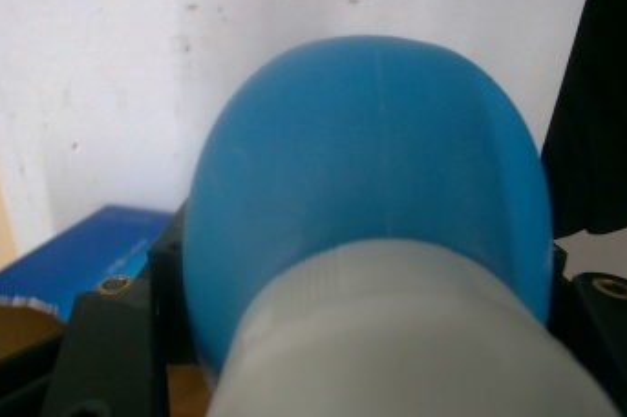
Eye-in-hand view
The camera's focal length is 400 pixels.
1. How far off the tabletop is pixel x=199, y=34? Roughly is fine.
0 inches
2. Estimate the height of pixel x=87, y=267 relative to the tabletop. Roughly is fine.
4 inches
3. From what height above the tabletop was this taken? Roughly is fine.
13 inches
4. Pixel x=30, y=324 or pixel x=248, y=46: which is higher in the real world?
pixel x=30, y=324
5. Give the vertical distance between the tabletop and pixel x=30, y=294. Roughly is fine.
6 inches
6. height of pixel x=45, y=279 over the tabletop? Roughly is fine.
5 inches
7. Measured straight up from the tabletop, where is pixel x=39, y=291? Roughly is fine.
6 inches
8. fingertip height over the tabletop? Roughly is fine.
9 inches
